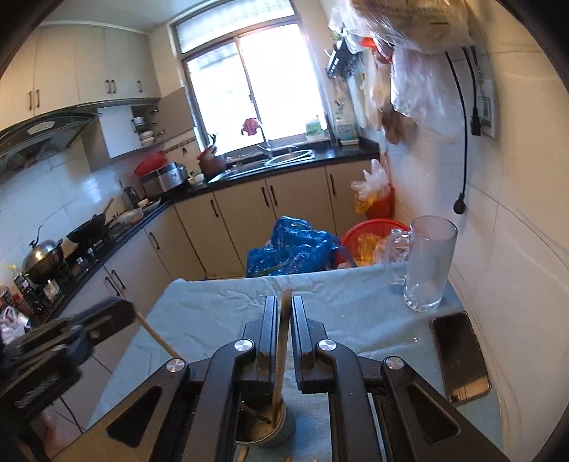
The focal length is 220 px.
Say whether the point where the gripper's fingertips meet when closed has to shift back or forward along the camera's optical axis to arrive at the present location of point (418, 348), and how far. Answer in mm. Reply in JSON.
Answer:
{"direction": "forward", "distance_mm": 134}

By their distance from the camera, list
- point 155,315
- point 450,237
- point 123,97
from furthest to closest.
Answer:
point 123,97 > point 155,315 > point 450,237

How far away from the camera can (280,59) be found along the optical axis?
134.0cm

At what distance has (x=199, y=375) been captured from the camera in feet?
0.21

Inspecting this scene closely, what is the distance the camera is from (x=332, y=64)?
1002mm

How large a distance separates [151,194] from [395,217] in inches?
64.63

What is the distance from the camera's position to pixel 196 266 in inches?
66.50

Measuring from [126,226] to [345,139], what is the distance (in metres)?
1.65

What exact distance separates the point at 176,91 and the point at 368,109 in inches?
66.57

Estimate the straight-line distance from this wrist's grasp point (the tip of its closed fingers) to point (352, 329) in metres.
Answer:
0.26

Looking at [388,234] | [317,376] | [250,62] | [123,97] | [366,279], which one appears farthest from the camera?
[250,62]

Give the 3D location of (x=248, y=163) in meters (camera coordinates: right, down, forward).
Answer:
(-0.262, -0.682, 1.710)

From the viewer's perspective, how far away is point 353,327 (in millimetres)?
339

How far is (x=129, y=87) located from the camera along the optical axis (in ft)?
3.51

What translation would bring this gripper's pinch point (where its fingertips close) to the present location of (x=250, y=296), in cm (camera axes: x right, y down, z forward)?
(-6.7, 7.5, 33.9)

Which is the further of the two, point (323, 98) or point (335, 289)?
point (323, 98)

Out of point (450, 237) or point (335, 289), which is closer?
point (450, 237)

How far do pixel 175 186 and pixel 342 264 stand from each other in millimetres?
1337

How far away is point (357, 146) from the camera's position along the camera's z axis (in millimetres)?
1351

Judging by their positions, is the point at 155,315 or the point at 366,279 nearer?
the point at 366,279

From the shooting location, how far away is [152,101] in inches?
55.38

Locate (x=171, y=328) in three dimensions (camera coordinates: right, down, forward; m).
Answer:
(-0.246, 0.187, 0.426)

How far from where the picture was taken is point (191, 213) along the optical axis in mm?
1487

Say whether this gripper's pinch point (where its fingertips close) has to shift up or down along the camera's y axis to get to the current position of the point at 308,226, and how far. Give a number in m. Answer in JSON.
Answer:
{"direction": "up", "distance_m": 0.108}

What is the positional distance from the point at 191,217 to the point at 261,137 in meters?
0.92

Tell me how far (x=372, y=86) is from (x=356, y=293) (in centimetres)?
70.6

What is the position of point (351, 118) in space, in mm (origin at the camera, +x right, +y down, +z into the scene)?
(515, -923, 1339)
